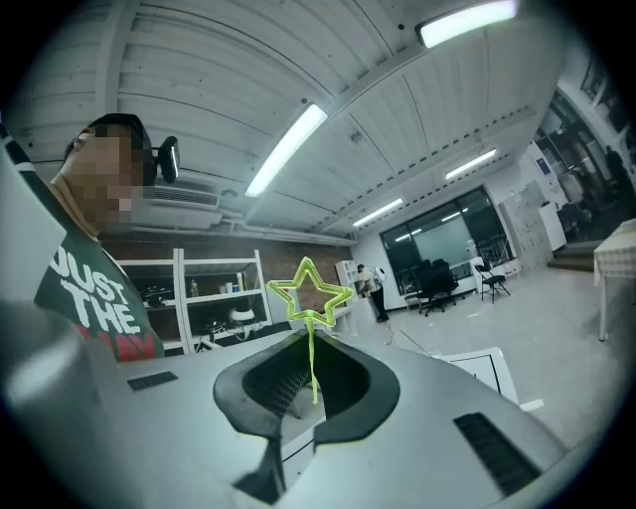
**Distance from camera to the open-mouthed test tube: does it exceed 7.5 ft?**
Not visible.

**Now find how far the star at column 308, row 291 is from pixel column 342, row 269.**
4.2 ft.

